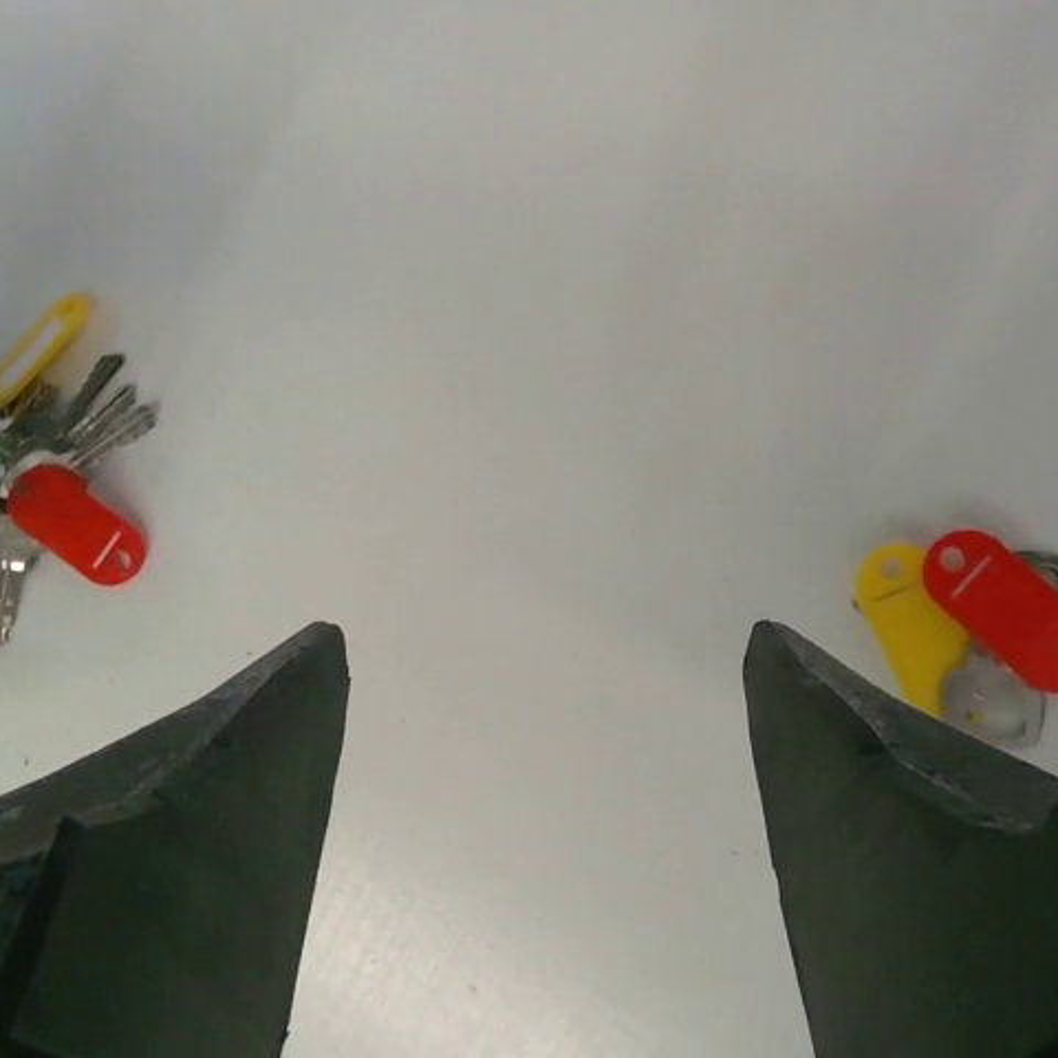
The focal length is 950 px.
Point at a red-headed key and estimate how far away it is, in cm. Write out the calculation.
Position in the image: (1023, 618)
Edges: (983, 646), (1040, 576)
Span in the image = sqrt((1040 - 983)**2 + (646 - 576)**2) = 90 px
Physical span ~ 2.2 cm
Depth = focal length * physical span / span in the image = 950 * 2.2 / 90 = 23.2 cm
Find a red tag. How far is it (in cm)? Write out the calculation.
Position in the image: (82, 530)
Edges: (19, 474), (131, 576)
Span in the image = sqrt((131 - 19)**2 + (576 - 474)**2) = 151 px
Physical span ~ 4.8 cm
Depth = focal length * physical span / span in the image = 950 * 4.8 / 151 = 30.2 cm
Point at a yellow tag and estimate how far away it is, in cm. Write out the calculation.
Position in the image: (920, 633)
Edges: (876, 552), (943, 681)
Span in the image = sqrt((943 - 876)**2 + (681 - 552)**2) = 145 px
Physical span ~ 3.6 cm
Depth = focal length * physical span / span in the image = 950 * 3.6 / 145 = 23.6 cm
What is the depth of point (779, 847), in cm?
12.5
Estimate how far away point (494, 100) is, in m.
0.308
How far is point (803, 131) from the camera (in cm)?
28.0
